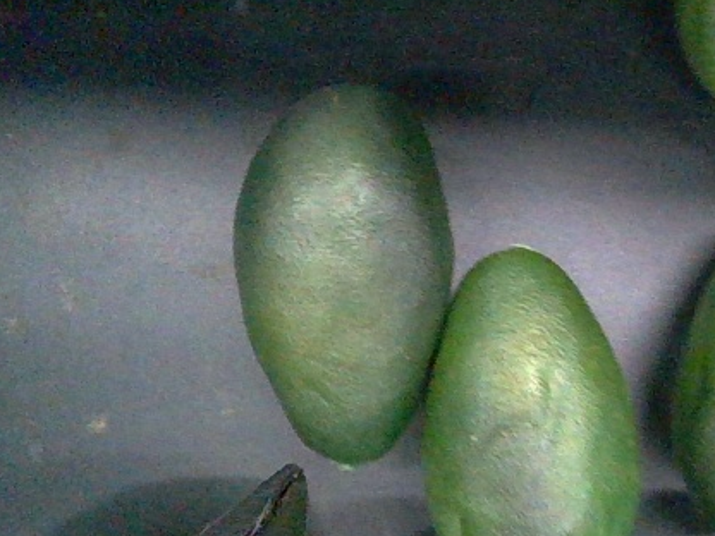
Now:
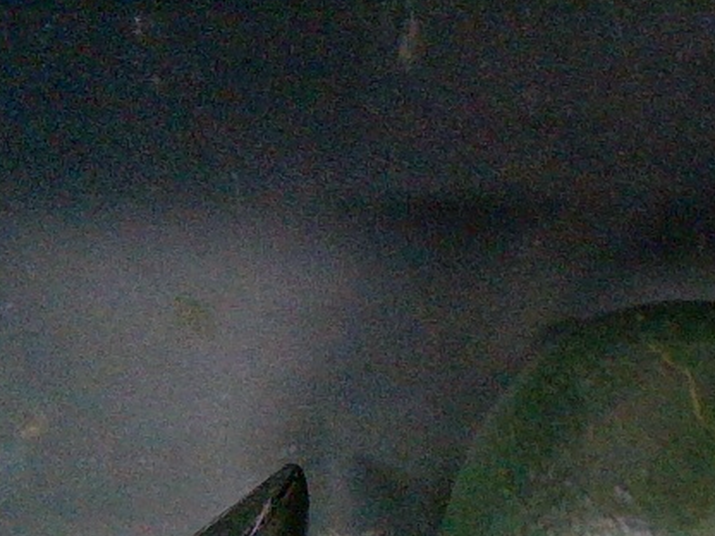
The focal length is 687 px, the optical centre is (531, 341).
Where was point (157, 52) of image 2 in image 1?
[104, 0]
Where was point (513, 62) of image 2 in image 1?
[297, 11]
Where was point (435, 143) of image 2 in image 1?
[256, 51]
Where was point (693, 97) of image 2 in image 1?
[390, 30]
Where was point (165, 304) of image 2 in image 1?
[104, 134]
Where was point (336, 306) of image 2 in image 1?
[201, 135]
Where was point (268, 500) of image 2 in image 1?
on the gripper
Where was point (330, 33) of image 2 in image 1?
out of view
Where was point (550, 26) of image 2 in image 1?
out of view
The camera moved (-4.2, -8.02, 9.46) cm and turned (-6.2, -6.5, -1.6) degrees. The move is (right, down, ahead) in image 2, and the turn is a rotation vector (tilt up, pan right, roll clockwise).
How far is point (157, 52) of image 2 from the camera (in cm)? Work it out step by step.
Match in image 1: (104, 0)
Lens distortion: small
Corrected for the turn = (104, 0) rotated by (6.2, 6.5, 1.6) degrees = (194, -84)
Shift in y = -84 - 52 = -136 px
Pixels from centre = -84 - 341 = -425 px
Depth = (focal length * move down - pixels from centre * move ahead) / shift = (687 * (-8.02) - (-425) * 9.46) / (-136) = (-5509.74 - (-4020.5)) / (-136) = -1489.24 / (-136) = 11.0 cm
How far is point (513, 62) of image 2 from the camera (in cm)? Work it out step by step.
Match in image 1: (297, 11)
Lens distortion: small
Corrected for the turn = (297, 11) rotated by (6.2, 6.5, 1.6) degrees = (380, -79)
Shift in y = -79 - 62 = -141 px
Pixels from centre = -79 - 341 = -420 px
Depth = (focal length * move down - pixels from centre * move ahead) / shift = (687 * (-8.02) - (-420) * 9.46) / (-141) = (-5509.74 - (-3973.2)) / (-141) = -1536.54 / (-141) = 10.9 cm
